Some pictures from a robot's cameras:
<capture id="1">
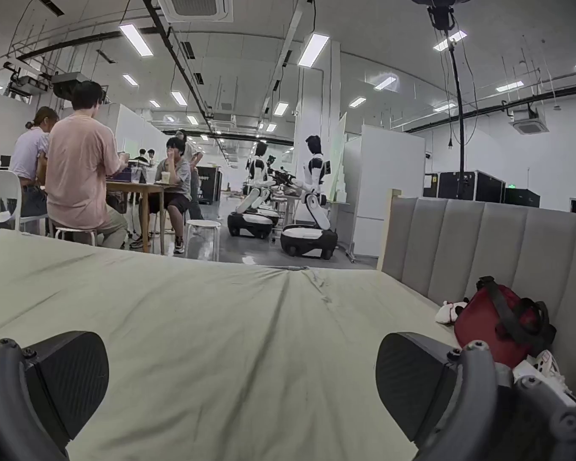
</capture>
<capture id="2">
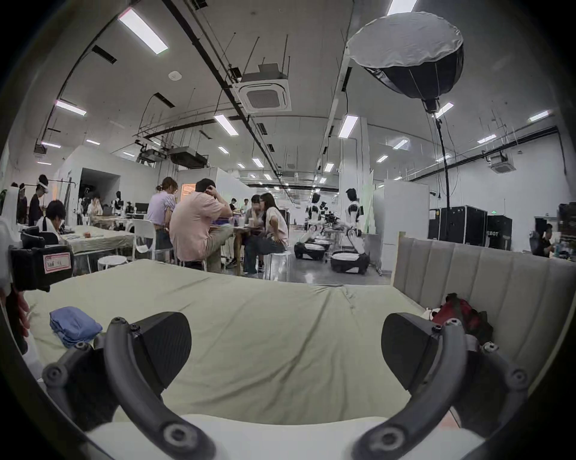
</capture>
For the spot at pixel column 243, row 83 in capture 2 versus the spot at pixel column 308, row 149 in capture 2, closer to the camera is the spot at pixel column 243, row 83 in capture 2.
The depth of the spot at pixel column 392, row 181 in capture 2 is 2.67 metres.
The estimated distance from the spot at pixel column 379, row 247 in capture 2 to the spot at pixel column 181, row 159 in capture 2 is 7.40 metres.
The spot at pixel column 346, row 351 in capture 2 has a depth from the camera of 0.43 metres.
